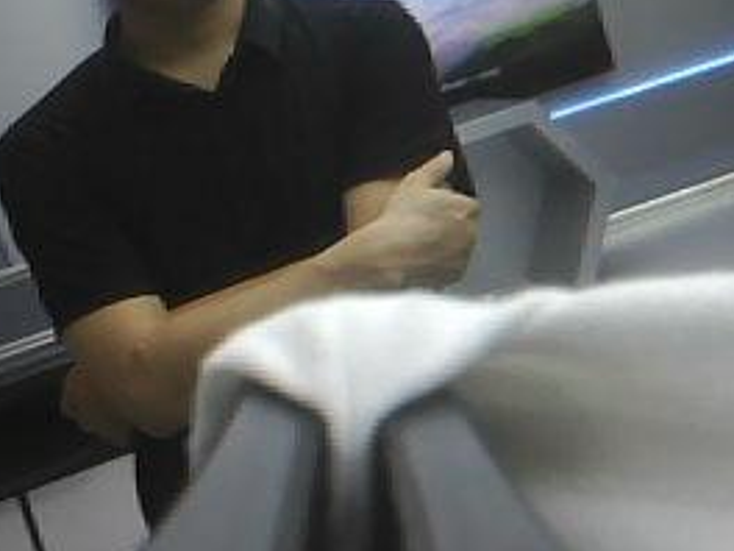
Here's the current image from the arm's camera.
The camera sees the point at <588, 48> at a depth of 462 centimetres.
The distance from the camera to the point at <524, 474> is 13 centimetres.
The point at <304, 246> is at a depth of 117 centimetres.
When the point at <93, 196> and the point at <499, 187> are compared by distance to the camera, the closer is the point at <93, 196>.
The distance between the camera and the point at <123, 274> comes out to 114 centimetres.
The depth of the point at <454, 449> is 10 centimetres.
